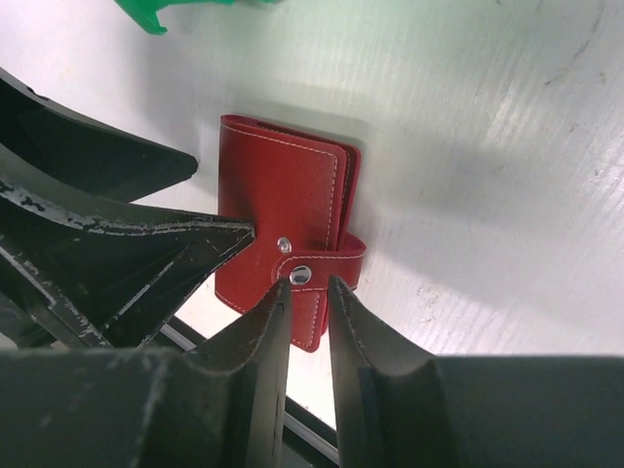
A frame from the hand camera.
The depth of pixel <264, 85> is 18.5 centimetres.
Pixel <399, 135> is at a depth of 15.7 centimetres.
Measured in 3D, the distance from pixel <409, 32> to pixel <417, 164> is 5.0 centimetres.
